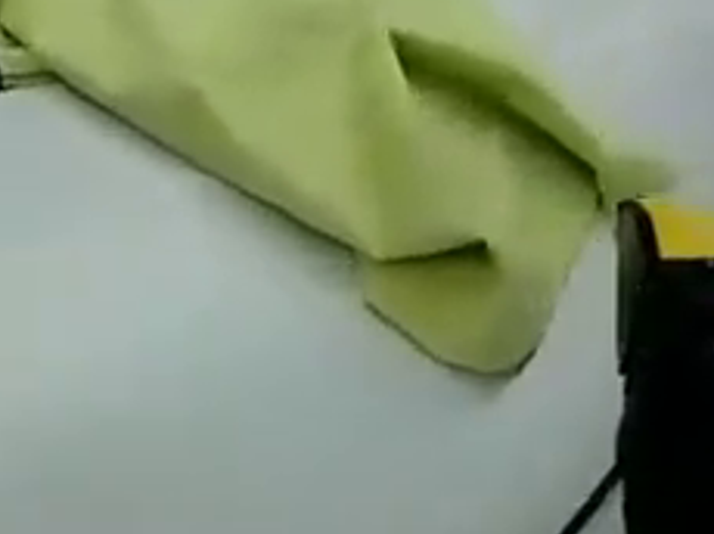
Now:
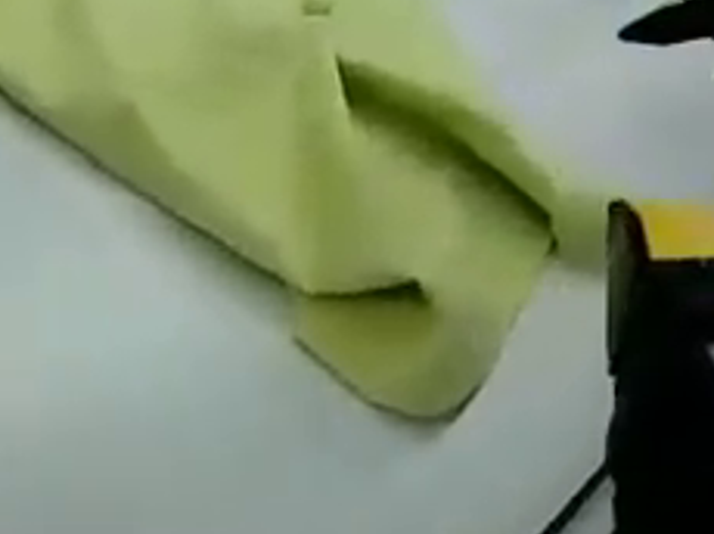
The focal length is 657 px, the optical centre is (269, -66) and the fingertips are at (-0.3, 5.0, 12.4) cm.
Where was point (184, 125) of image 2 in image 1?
[246, 104]
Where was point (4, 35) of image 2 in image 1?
[59, 25]
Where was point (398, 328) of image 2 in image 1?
[466, 287]
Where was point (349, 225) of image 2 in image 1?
[411, 190]
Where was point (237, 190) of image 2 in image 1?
[300, 164]
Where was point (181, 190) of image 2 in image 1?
[247, 168]
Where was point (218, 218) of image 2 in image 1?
[286, 193]
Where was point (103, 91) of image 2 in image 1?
[165, 76]
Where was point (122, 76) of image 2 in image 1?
[181, 59]
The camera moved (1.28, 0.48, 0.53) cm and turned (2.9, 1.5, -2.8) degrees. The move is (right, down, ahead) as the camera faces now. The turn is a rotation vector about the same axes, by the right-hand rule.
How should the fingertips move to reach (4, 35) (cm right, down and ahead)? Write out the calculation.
In image 1: (59, 25)
Lens distortion: too large to triangulate
Depth by eye ~ 25.3 cm
Right of the camera ~ -11.0 cm
Down from the camera ~ 4.2 cm
From the fingertips = (right, down, depth) - fingertips = (-11.0, 4.2, 25.3) - (-0.3, 5.0, 12.4) = (-10.7, -0.8, 12.9) cm
Between the fingers? no
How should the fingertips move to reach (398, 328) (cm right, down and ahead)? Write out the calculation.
In image 1: (466, 287)
Lens distortion: too large to triangulate
Depth by eye ~ 17.6 cm
Right of the camera ~ 4.0 cm
Down from the camera ~ 12.3 cm
From the fingertips = (right, down, depth) - fingertips = (4.0, 12.3, 17.6) - (-0.3, 5.0, 12.4) = (4.3, 7.3, 5.2) cm
Between the fingers? no
